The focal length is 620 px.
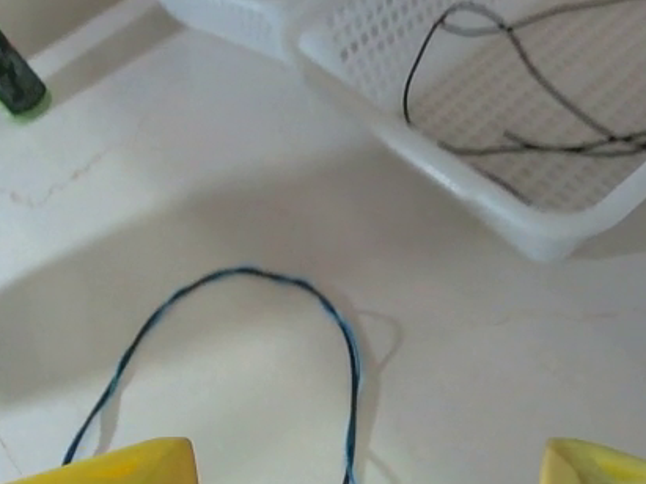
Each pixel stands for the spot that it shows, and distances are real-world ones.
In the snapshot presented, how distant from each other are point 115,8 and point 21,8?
3.97 inches

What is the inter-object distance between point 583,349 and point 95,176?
412 mm

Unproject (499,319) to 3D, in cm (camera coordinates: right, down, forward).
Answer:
(10.9, 4.8, 37.7)

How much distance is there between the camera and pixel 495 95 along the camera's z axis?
472mm

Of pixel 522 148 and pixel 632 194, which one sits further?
pixel 522 148

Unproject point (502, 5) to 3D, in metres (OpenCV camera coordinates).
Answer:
(0.152, -0.201, 0.516)

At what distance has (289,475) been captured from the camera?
0.359 meters

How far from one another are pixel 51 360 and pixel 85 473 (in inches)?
15.91

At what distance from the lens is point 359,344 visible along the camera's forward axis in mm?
393

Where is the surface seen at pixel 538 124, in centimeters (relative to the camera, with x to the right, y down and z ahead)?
(15.8, -8.6, 44.6)

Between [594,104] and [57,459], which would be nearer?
[57,459]

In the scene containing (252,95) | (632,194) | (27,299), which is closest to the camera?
(632,194)

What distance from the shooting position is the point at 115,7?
2.231ft

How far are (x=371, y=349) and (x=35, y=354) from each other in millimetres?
246

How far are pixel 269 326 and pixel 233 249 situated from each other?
7.3cm

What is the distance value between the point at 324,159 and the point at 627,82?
0.236 metres

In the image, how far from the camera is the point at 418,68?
497mm

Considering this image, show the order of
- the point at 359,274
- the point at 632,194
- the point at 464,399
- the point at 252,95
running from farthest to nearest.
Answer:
the point at 252,95 → the point at 359,274 → the point at 464,399 → the point at 632,194

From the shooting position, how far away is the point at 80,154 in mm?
560

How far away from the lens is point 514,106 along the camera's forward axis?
46.1 cm

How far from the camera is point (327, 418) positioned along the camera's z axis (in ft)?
1.219

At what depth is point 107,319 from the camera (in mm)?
453

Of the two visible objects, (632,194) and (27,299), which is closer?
(632,194)
